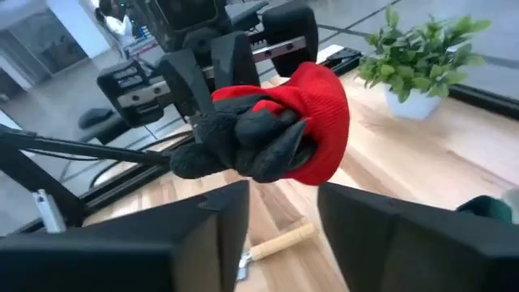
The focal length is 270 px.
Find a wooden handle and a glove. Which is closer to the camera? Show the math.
Wooden handle: at (290, 238), depth ≈ 34.3 cm
Glove: at (272, 134), depth ≈ 13.5 cm
Depths: 13.5 < 34.3
Closer: glove
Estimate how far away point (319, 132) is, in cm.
15.0
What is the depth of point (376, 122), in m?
0.46
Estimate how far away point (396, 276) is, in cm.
6.3
